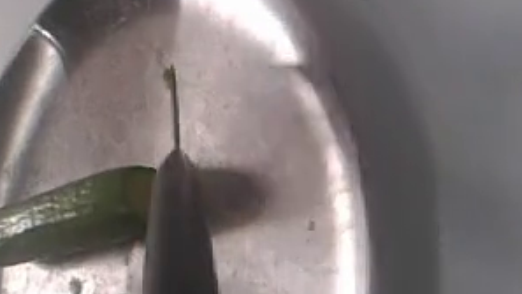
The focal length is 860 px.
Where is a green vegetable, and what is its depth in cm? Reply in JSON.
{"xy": [95, 213], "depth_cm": 31.7}
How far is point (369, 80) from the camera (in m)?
0.27
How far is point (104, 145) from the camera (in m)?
0.36
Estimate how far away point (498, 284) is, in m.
0.23
